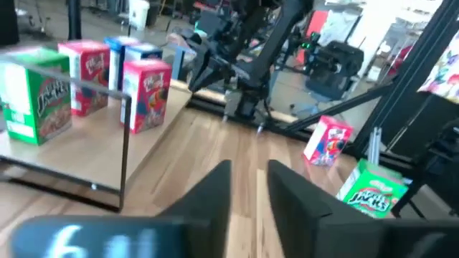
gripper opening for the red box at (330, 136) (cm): 8.2
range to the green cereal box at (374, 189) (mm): 393
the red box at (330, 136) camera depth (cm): 56.3
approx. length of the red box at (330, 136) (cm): 12.6
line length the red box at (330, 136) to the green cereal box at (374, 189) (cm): 19.1
